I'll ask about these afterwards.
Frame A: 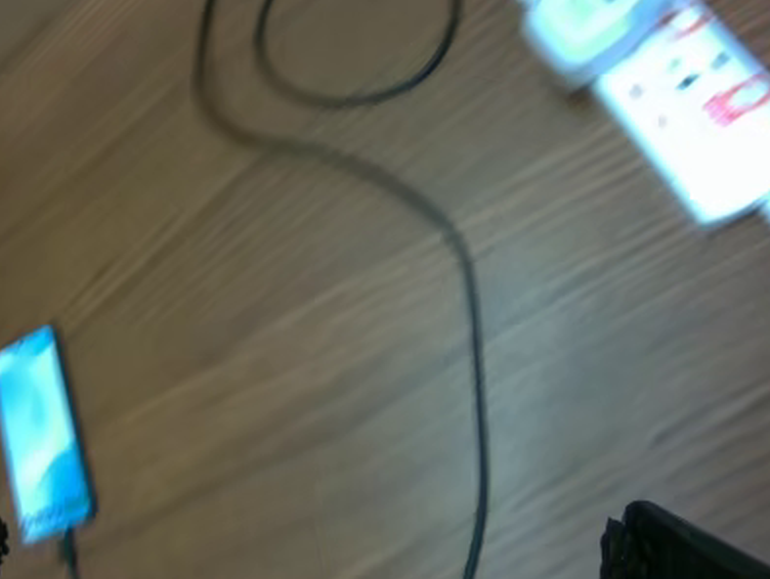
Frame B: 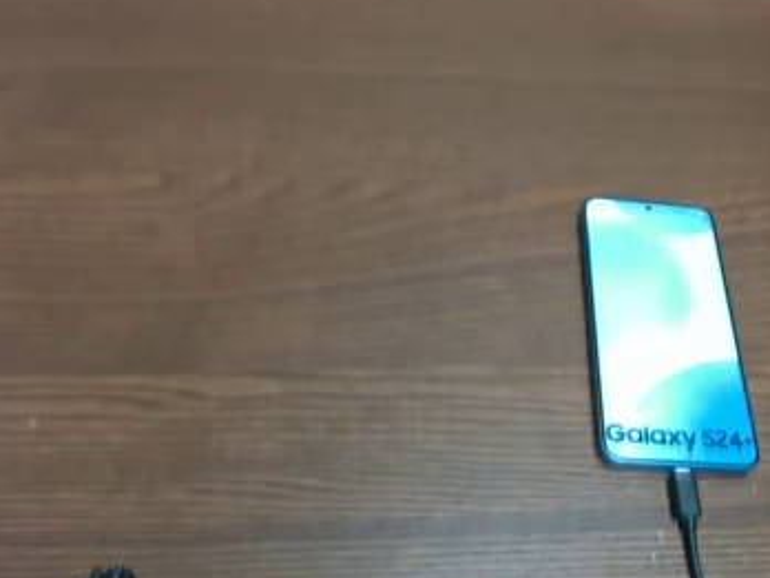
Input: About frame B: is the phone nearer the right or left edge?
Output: right
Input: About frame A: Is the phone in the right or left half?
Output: left
